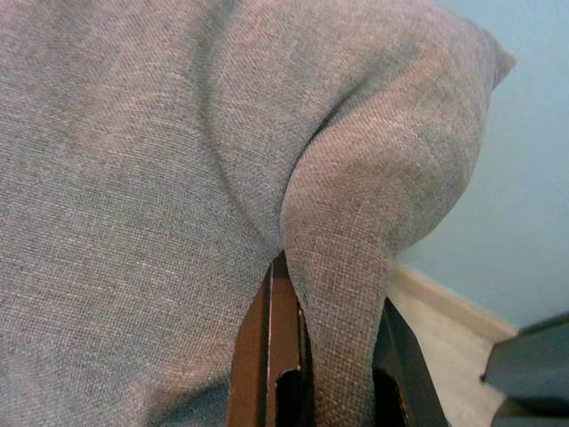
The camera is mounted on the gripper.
In camera coordinates, point (160,60) has a depth of 4 inches.
In camera coordinates, point (320,187) has a depth of 3 inches.
In camera coordinates, point (192,30) has a depth of 4 inches.
In camera coordinates, point (433,279) has a depth of 30 inches.
In camera coordinates, point (117,79) has a depth of 4 inches.
In camera coordinates, point (132,64) has a depth of 4 inches.
Point (413,107) has a depth from the camera of 4 inches.
In the real scene, point (320,187) and point (117,79) are separated by 3 inches, point to point.
